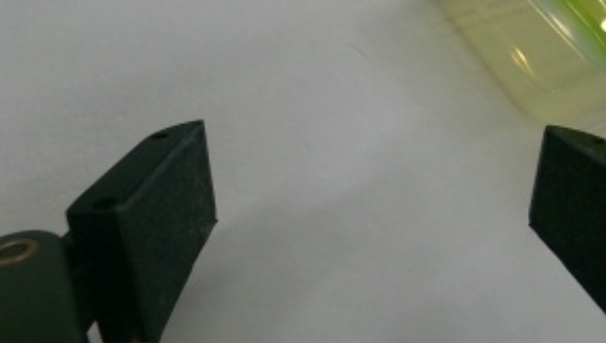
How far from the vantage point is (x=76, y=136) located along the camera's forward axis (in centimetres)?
13.1

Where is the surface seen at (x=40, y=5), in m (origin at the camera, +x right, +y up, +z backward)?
(-0.083, 0.053, -0.150)

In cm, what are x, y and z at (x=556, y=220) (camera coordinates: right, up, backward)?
(5.5, -1.1, -9.3)

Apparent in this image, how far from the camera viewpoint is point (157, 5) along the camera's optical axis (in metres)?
0.160

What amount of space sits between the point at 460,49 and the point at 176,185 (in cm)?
14.3

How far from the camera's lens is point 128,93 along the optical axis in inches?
5.57

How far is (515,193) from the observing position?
0.505 feet

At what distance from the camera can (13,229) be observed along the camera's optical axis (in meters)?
0.117

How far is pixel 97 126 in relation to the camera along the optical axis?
0.134m

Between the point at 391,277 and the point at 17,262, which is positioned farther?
the point at 391,277

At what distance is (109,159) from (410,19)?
0.128 m

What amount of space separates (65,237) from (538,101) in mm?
174

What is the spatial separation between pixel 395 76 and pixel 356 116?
2.7 centimetres

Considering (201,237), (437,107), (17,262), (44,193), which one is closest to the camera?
(17,262)

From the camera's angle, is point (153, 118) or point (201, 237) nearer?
point (201, 237)

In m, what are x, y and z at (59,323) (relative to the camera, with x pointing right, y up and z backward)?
(-0.029, -0.018, -0.057)

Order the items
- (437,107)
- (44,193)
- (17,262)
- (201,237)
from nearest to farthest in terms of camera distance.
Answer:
(17,262)
(201,237)
(44,193)
(437,107)

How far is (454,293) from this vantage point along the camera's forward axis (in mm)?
131

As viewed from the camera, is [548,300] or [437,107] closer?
[548,300]

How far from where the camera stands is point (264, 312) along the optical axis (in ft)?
0.390

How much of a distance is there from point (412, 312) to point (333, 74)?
85 mm

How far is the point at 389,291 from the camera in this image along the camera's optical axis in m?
0.128

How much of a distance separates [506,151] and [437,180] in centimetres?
3.4
